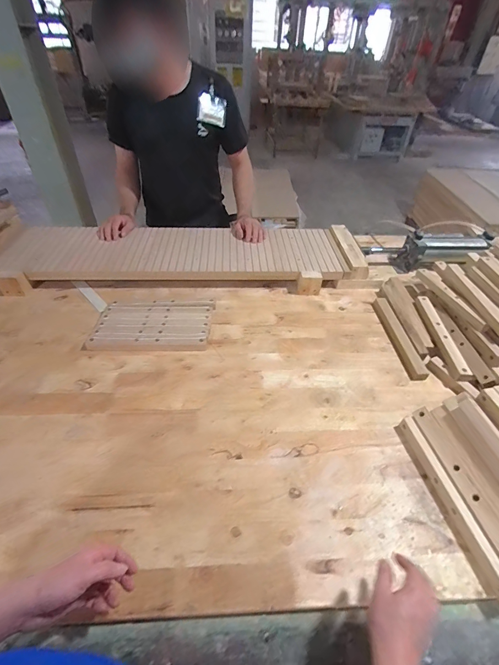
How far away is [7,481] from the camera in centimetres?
59.1

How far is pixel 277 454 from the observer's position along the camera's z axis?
0.663 meters

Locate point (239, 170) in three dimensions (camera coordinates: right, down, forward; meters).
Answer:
(-0.040, -0.642, 1.273)

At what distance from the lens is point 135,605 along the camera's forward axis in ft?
1.561

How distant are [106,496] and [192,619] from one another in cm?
24.3

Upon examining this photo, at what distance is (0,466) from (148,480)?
28.1cm

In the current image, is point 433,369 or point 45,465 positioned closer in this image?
point 45,465

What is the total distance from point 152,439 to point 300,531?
13.15 inches

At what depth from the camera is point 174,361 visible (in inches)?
32.83

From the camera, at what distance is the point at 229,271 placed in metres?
1.051

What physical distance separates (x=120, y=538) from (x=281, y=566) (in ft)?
0.889

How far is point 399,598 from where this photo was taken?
1.334 ft

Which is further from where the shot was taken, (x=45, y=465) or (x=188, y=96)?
(x=188, y=96)

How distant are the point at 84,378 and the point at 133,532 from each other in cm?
37.5

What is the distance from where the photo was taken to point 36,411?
703mm

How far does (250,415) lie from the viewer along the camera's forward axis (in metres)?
0.727

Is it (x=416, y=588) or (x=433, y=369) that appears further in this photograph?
(x=433, y=369)

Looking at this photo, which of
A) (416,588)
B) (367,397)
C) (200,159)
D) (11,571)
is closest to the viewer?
(416,588)

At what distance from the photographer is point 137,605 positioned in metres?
0.476

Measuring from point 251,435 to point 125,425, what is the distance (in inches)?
10.73

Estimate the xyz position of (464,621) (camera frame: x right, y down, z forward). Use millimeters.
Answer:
(332, 448, 499)

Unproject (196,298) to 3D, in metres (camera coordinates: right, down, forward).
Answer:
(-0.167, -0.106, 1.009)

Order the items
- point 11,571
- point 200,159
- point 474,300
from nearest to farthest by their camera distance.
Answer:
1. point 11,571
2. point 474,300
3. point 200,159
